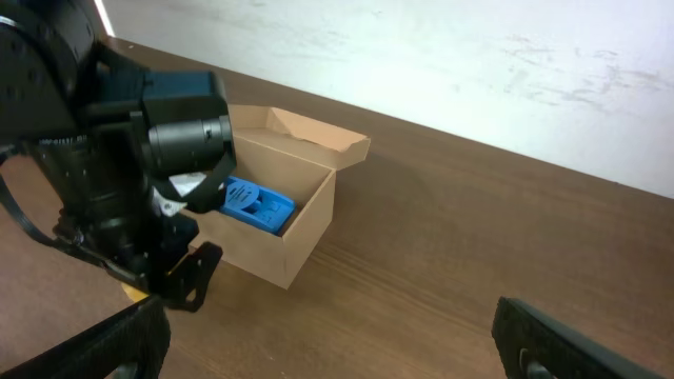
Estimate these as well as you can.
Prompt: How far do I need to slide sideways to line up with the box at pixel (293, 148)? Reply in plain English.
Response: That's 63 mm to the left.

Prompt: find the forward offset of the box from the fingertips along the approach axis
Reply in plain English.
Response: 414 mm from the fingertips.

